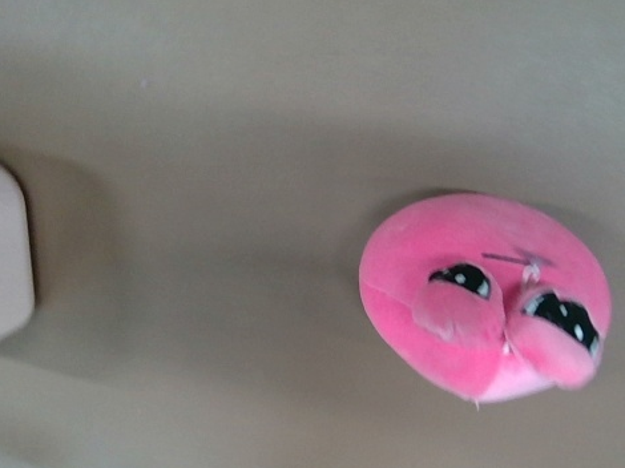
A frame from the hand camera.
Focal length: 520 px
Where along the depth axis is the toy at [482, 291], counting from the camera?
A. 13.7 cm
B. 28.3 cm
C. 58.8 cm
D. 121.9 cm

B.

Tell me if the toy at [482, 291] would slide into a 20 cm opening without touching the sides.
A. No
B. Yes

B.

